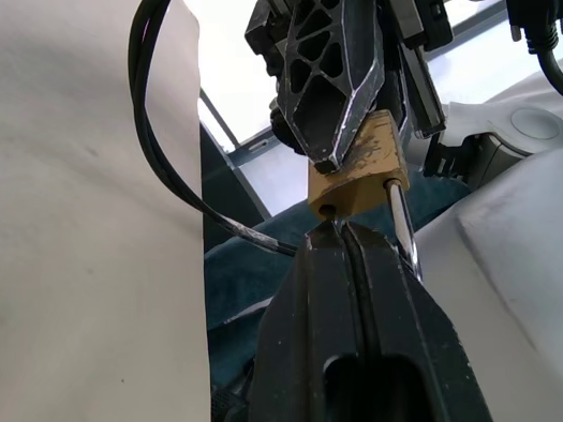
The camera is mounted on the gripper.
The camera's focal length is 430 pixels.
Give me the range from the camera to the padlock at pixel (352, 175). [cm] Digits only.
10.0
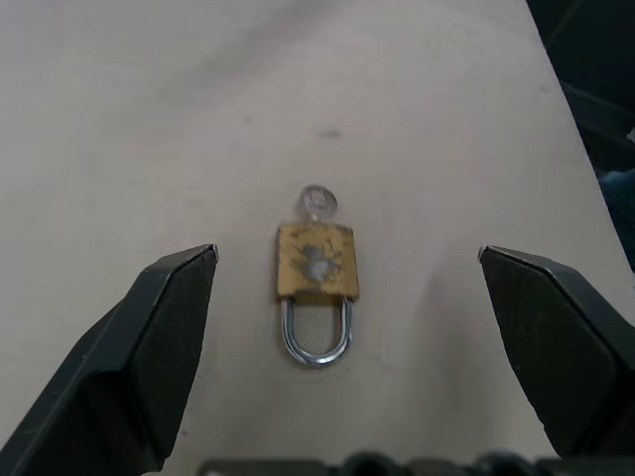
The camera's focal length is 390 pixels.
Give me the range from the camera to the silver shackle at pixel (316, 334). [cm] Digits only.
11.4
